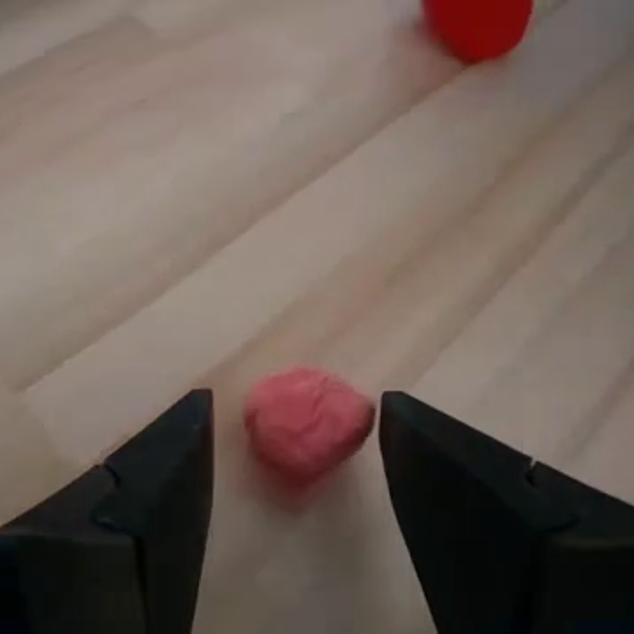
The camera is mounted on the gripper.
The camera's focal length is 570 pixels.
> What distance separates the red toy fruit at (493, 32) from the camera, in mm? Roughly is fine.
187
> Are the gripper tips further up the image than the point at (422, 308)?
no
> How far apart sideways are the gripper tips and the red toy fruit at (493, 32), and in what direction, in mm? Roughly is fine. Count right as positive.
72
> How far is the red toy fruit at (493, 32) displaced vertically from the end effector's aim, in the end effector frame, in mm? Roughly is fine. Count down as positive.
-82
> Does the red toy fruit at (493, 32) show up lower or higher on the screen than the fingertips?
higher
